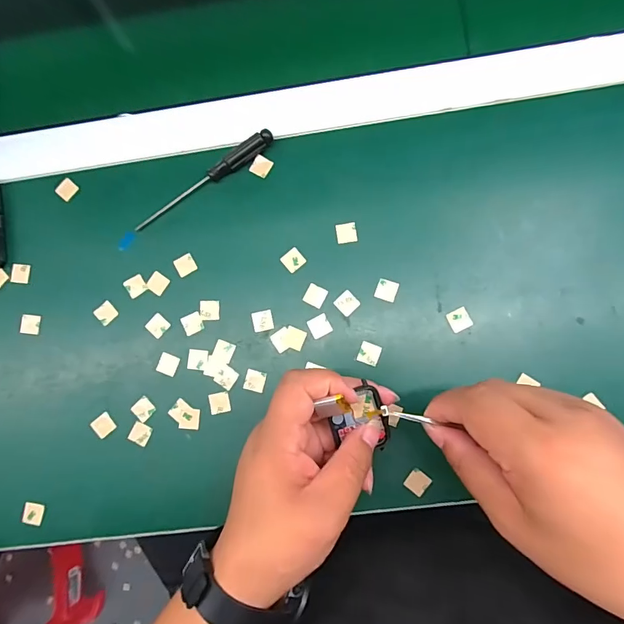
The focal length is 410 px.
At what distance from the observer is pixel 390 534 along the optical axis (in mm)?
313

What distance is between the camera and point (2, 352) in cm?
33.5

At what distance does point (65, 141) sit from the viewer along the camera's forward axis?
0.42 metres

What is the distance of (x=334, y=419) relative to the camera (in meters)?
0.27

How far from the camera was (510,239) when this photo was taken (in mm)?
322

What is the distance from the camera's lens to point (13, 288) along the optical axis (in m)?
0.34

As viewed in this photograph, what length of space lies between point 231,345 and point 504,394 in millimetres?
198

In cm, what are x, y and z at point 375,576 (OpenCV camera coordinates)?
(4.4, 18.2, 28.1)

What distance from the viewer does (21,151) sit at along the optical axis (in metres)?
0.39

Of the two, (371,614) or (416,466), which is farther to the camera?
(416,466)

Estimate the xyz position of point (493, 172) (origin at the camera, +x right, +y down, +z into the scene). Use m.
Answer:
(0.147, -0.113, 0.330)

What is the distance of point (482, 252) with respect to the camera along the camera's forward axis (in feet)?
1.06

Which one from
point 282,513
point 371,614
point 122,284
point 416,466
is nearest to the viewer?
point 282,513

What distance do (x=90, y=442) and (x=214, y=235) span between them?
0.19m

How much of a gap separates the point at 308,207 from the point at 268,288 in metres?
0.07

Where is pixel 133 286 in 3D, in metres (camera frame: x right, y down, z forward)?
(-0.145, -0.021, 0.332)

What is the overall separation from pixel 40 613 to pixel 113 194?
1269 mm

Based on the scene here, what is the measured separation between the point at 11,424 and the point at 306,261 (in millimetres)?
275

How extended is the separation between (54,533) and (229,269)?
246 mm

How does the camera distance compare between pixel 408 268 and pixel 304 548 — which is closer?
pixel 304 548

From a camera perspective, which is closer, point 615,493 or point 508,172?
point 615,493

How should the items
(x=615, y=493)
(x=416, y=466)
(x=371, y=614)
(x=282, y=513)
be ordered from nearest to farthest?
(x=615, y=493), (x=282, y=513), (x=371, y=614), (x=416, y=466)

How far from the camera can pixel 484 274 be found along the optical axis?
1.043ft
